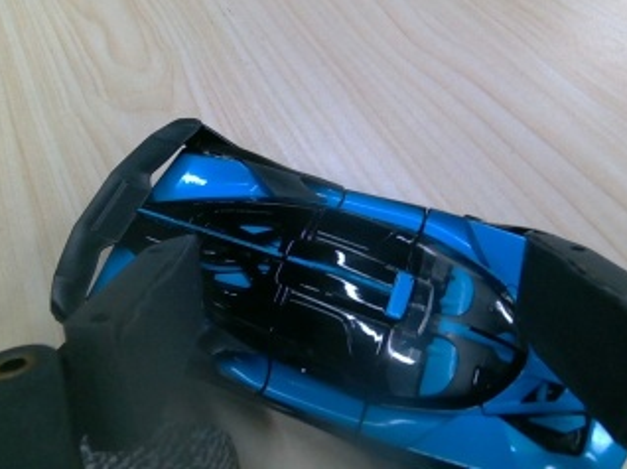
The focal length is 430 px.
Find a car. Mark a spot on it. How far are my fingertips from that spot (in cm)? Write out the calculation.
Where the fingertips would meet: at (356, 257), depth ≈ 11.2 cm
Car: at (359, 332), depth ≈ 9.8 cm
Ahead = object depth - fingertip depth = 9.8 - 11.2 = -1.4 cm
Right of the fingertips ≈ 0.0 cm
Down from the fingertips ≈ 1.6 cm
Straight-line distance = √(ahead² + right² + down²) = √((-1.4)² + 0.0² + 1.6²) = 2.1 cm
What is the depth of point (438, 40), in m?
0.188
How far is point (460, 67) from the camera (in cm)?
17.9
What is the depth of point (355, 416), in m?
0.098
